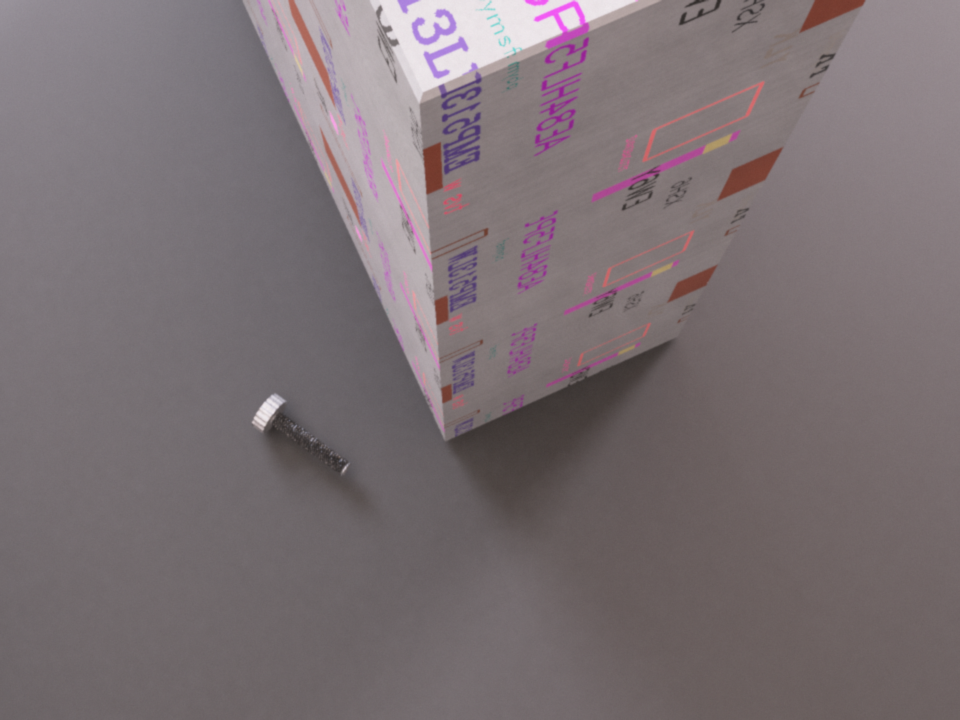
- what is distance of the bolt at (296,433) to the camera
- 38.6 centimetres.
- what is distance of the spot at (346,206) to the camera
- 36.9 centimetres.
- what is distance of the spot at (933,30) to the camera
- 41.7 centimetres.
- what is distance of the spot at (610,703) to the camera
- 38.0 centimetres.
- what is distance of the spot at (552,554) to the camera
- 38.7 centimetres.
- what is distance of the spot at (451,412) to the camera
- 35.9 centimetres.
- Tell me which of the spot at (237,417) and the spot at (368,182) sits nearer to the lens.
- The spot at (368,182).
